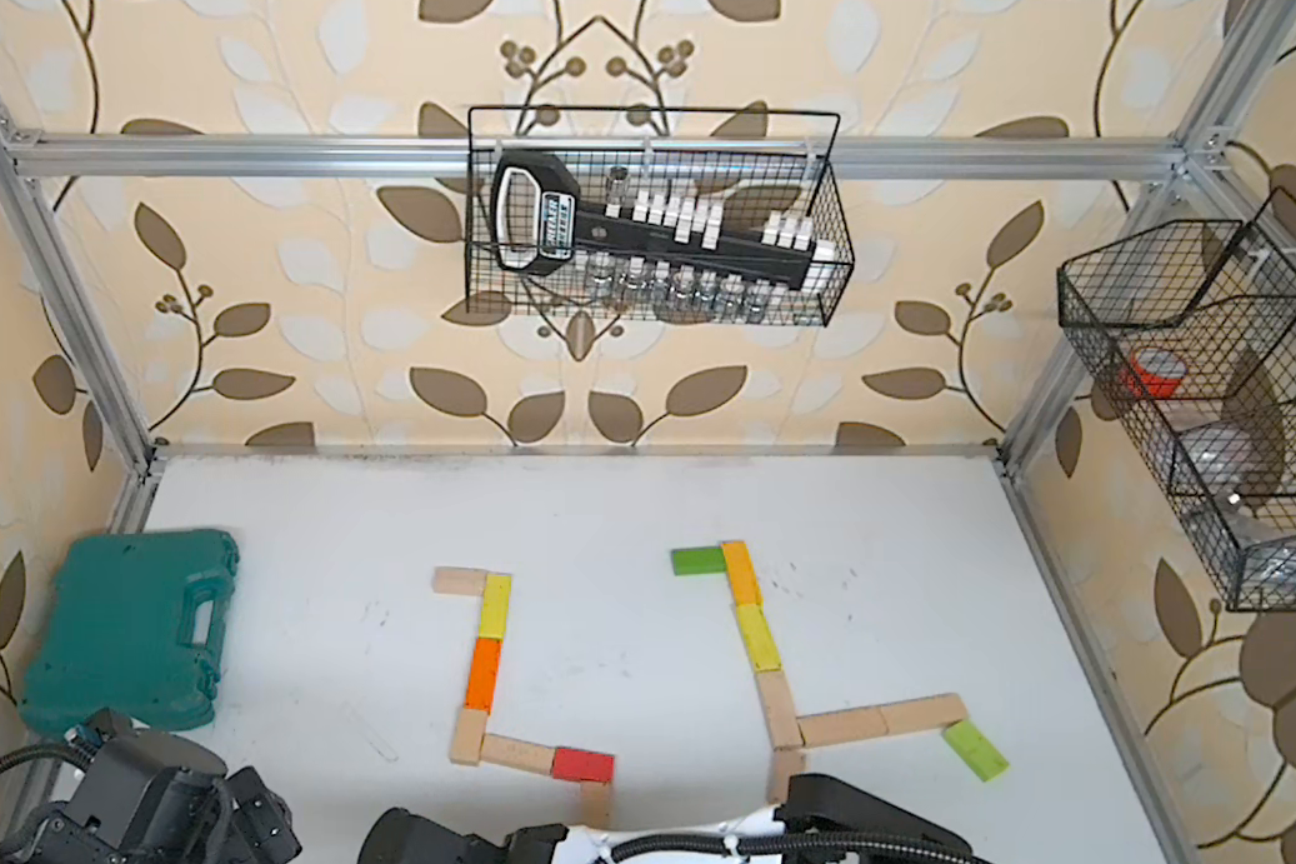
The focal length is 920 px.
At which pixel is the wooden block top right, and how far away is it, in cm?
(839, 725), 96.6 cm
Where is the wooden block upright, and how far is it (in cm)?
(927, 713), 97.8 cm
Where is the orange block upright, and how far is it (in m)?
(480, 687), 0.998 m
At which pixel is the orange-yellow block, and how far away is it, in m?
(739, 560), 1.101 m
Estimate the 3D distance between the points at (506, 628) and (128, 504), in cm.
56.5
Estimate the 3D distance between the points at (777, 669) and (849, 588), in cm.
15.7
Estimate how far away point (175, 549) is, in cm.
106.4
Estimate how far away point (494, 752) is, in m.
0.948
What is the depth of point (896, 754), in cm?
95.9
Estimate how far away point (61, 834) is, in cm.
45.9
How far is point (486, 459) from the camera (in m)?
1.233
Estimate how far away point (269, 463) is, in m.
1.225
